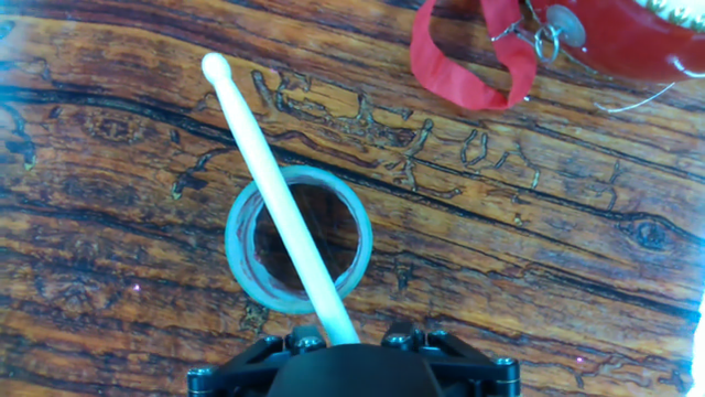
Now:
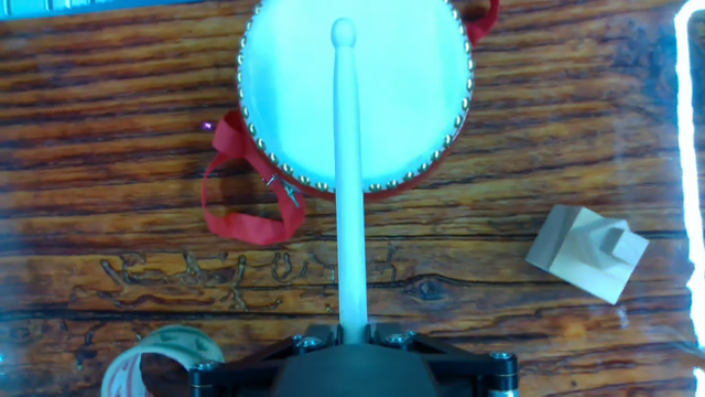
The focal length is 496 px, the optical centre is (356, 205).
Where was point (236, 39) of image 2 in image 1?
out of view
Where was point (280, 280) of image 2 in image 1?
[467, 165]
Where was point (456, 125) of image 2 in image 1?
out of view
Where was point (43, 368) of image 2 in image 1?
[127, 182]
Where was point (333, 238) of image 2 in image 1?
[550, 134]
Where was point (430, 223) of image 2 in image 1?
[674, 152]
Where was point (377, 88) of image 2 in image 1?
out of view
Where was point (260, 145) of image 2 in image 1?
out of view
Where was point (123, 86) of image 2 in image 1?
out of view
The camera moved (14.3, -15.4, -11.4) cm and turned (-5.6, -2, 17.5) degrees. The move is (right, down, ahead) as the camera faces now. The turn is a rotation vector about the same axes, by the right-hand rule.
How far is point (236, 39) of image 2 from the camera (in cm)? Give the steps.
Match in image 1: out of view, so can't triangulate
Estimated depth ≈ 44.7 cm
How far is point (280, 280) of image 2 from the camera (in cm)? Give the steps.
Match in image 1: (467, 165)
Lens distortion: small
Corrected for the turn = (467, 165) rotated by (5.6, 2, -17.5) degrees = (462, 81)
Disparity in y = 81 − 280 = -199 px
Pixels from centre = 81 − 205 = -124 px
Depth = (focal length × move down − pixels from centre × move ahead) / disparity = (496 × (-15.4) − (-124) × (-11.4)) / (-199) = (-7638.4 − 1413.6) / (-199) = -9052 / (-199) = 45.5 cm
